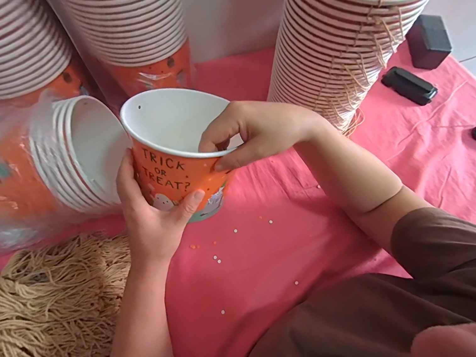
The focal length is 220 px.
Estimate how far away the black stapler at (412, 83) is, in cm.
47.5
